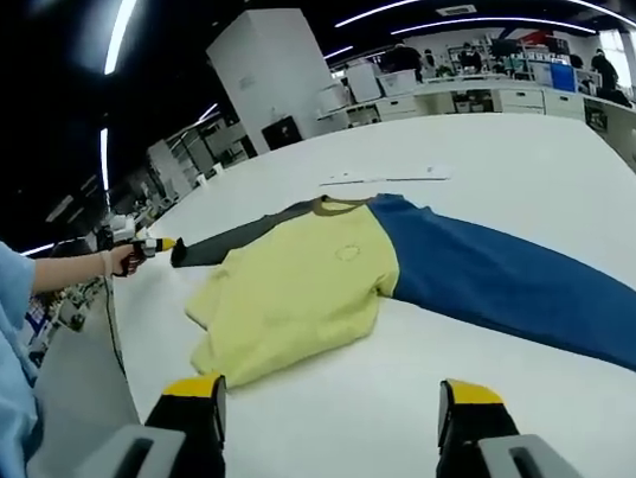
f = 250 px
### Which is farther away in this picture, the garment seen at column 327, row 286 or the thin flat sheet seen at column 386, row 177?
the thin flat sheet

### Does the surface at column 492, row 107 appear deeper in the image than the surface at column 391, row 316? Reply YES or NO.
YES

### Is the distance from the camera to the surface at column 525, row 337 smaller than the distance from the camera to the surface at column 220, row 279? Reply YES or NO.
YES

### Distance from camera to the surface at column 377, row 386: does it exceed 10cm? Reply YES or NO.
YES

